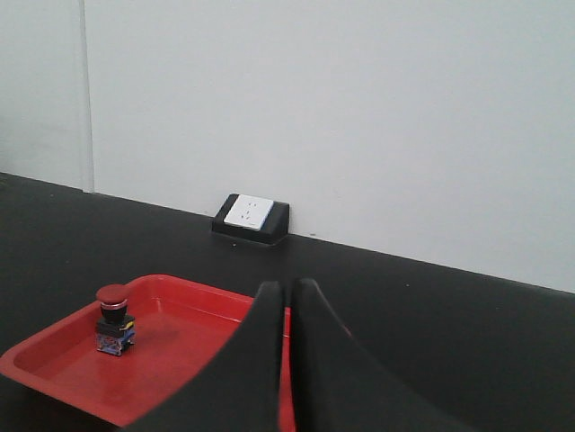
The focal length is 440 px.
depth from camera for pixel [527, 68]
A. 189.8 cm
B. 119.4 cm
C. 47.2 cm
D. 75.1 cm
D
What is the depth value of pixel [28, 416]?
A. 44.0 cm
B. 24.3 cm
A
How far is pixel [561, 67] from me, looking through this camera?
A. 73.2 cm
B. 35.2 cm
A
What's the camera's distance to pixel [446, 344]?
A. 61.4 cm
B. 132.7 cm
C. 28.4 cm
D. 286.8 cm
A
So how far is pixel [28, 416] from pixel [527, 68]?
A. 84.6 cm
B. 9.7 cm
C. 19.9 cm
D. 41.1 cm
A
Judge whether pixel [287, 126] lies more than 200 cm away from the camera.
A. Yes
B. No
B
